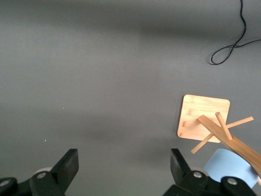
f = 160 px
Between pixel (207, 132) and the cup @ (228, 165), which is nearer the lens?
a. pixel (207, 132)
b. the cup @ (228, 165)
b. the cup @ (228, 165)
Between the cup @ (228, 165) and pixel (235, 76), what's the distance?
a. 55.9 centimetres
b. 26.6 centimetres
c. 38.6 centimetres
c. 38.6 centimetres
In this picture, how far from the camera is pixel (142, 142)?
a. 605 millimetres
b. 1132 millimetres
a. 605 millimetres
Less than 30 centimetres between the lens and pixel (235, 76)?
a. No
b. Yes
a. No
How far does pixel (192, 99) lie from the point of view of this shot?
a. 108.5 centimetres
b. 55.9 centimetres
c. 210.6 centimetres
b. 55.9 centimetres
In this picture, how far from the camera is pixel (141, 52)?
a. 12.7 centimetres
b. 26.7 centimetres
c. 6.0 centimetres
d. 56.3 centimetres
d. 56.3 centimetres
